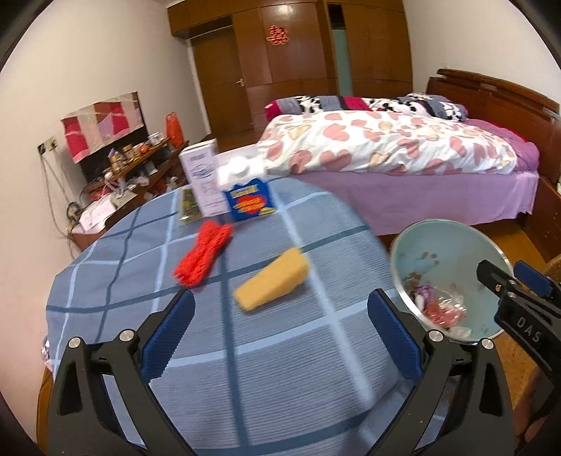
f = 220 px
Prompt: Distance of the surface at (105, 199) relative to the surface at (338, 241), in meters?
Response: 1.29 meters

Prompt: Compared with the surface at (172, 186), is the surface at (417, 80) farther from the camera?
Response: yes

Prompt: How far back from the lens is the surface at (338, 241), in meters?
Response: 0.27 meters

